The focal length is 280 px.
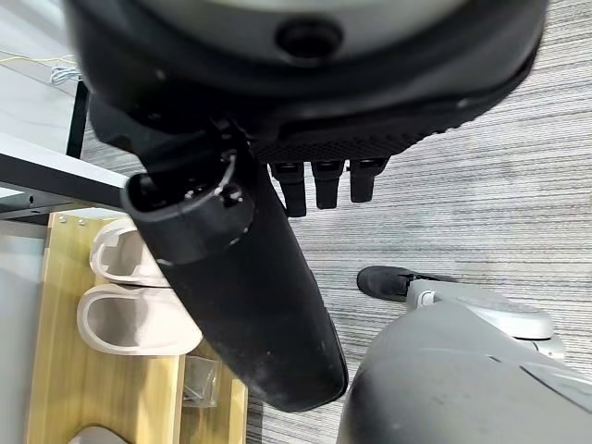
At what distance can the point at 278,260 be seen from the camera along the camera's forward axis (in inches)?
2.42

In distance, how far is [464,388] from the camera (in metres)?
0.081

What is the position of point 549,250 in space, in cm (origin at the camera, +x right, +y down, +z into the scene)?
(44.9, 3.4, 48.8)

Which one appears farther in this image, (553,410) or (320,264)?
(320,264)

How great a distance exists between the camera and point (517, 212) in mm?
512

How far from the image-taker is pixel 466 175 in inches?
21.69

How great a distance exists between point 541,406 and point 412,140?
8.0 centimetres

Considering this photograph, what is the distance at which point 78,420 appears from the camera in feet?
1.497

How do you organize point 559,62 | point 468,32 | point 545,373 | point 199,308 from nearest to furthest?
1. point 468,32
2. point 199,308
3. point 545,373
4. point 559,62

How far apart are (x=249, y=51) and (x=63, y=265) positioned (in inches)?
21.65

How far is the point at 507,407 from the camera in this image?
74 mm

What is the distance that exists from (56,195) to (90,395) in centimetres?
39.1

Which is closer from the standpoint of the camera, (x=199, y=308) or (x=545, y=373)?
(x=199, y=308)

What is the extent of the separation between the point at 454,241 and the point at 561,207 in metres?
0.180

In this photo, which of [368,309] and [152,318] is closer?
[152,318]

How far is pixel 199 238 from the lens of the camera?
5.1 centimetres

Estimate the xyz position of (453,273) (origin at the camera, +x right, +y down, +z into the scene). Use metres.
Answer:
(0.304, 0.081, 0.533)

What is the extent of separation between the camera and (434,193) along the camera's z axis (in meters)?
0.565

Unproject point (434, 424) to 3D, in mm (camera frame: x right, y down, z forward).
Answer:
(34, 47, 68)

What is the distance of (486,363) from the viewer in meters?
0.097

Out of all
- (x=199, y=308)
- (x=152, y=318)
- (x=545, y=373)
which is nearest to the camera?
(x=199, y=308)

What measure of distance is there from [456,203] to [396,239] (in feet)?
0.434

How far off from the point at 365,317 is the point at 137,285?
42.4 centimetres
